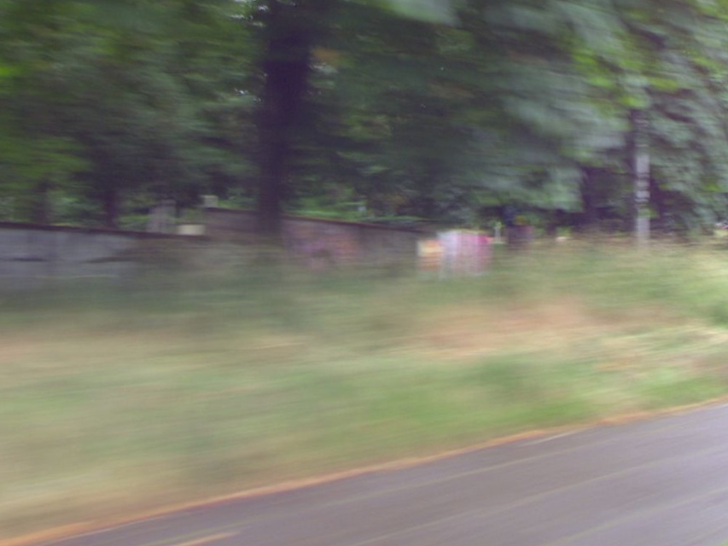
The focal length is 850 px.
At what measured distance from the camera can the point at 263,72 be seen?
38.1 ft

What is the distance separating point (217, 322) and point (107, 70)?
14.8 m

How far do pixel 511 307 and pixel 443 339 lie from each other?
5.70 feet

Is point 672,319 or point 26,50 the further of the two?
point 26,50

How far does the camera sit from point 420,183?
1062 centimetres

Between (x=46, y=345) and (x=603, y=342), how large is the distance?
4671 millimetres

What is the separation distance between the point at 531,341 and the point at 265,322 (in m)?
2.25

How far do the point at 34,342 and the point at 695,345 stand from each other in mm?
5761

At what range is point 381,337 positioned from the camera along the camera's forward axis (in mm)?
6893

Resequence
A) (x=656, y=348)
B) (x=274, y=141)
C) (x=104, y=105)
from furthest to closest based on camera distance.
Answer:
(x=104, y=105)
(x=274, y=141)
(x=656, y=348)

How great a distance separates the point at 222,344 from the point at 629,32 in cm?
603

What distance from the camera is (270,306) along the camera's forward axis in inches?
288

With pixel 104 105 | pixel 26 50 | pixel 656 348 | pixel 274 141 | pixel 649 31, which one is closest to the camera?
pixel 656 348

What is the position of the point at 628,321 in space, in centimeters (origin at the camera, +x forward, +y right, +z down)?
(872, 276, 48)

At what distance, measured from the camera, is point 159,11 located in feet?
19.6

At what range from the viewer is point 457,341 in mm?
7305

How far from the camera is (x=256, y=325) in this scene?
723 centimetres

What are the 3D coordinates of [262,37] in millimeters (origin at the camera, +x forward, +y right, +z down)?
(11669, -1393, -3149)

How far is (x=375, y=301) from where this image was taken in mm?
7696

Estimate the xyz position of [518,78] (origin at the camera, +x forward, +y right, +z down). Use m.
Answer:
(6.68, 1.25, -1.50)

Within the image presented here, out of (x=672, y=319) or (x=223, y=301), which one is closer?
(x=223, y=301)

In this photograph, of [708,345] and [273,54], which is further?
[273,54]

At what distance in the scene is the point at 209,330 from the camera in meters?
6.90
